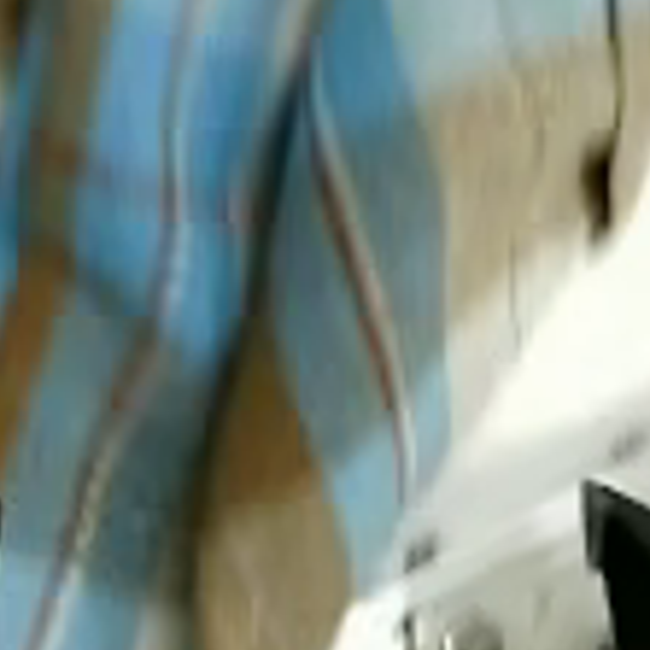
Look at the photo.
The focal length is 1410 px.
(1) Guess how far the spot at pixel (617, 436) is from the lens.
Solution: ~0.406 m.
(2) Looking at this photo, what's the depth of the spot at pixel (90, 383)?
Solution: ~0.335 m.
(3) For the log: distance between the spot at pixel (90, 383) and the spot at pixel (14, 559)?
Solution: ~0.048 m.
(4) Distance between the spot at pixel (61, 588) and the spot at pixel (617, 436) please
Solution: ~0.164 m.
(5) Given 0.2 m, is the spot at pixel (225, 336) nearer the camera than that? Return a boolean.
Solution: False
